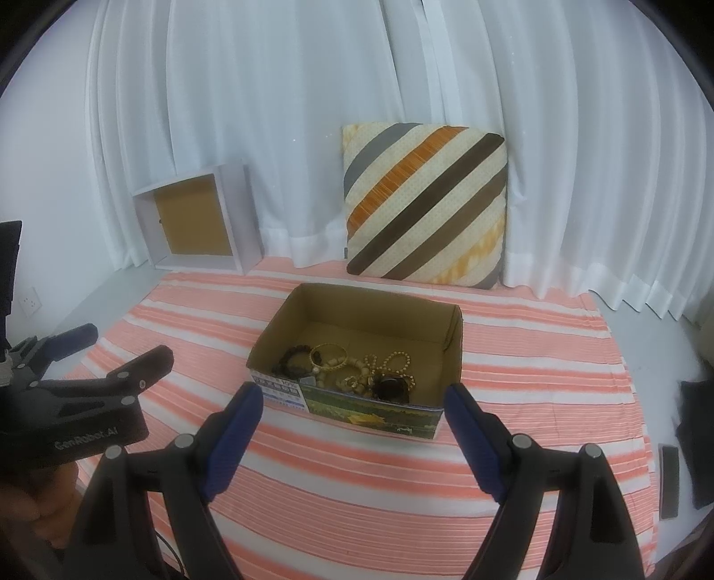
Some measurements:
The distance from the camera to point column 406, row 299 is 442 mm.
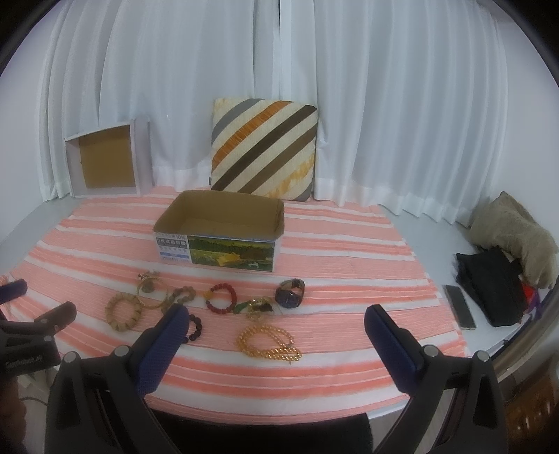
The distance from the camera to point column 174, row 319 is 88 mm.
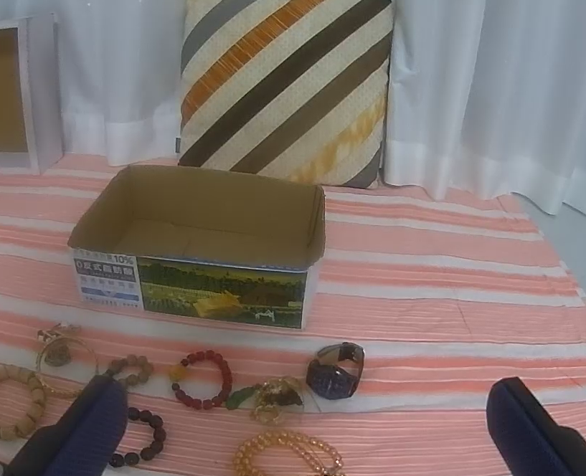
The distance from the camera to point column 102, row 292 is 473 mm.
